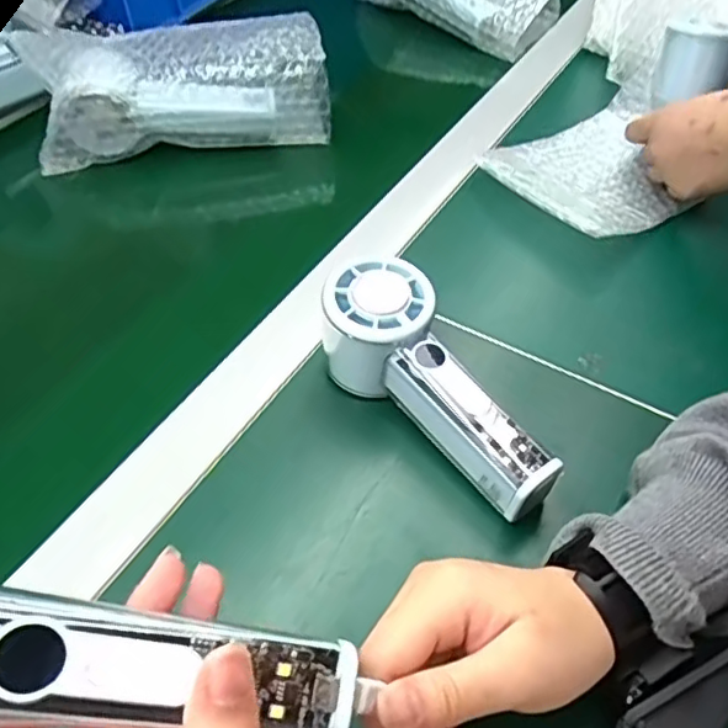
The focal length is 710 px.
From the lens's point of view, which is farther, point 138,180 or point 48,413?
point 48,413

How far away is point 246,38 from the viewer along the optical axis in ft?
1.754

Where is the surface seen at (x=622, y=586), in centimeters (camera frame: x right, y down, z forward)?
(9.8, 8.5, 25.8)

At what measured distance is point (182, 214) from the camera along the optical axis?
60.3 cm

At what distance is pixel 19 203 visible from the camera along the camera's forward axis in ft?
2.043

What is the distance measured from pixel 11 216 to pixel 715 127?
21.76 inches

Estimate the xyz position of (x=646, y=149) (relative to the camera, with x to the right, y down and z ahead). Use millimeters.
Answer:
(215, -163, 529)

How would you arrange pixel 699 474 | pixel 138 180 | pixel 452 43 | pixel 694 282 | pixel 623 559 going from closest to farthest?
pixel 623 559, pixel 699 474, pixel 694 282, pixel 138 180, pixel 452 43

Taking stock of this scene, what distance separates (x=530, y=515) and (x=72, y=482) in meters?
0.797

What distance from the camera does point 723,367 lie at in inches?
21.76

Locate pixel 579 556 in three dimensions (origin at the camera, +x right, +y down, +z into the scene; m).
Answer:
(0.087, 0.078, 0.275)

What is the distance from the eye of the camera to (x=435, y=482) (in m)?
0.365

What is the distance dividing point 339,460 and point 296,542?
0.050 metres

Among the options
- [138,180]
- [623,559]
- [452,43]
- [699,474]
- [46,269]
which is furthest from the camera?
[46,269]

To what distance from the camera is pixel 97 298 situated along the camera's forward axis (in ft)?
3.078

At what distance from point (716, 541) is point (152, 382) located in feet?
2.725

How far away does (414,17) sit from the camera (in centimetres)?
73.0

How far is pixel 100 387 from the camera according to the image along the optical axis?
971mm

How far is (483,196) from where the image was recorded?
530 mm

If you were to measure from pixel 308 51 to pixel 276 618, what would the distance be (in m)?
0.408

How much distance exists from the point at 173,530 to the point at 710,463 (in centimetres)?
24.4

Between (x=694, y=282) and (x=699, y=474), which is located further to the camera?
(x=694, y=282)

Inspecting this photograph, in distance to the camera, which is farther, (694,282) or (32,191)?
(32,191)
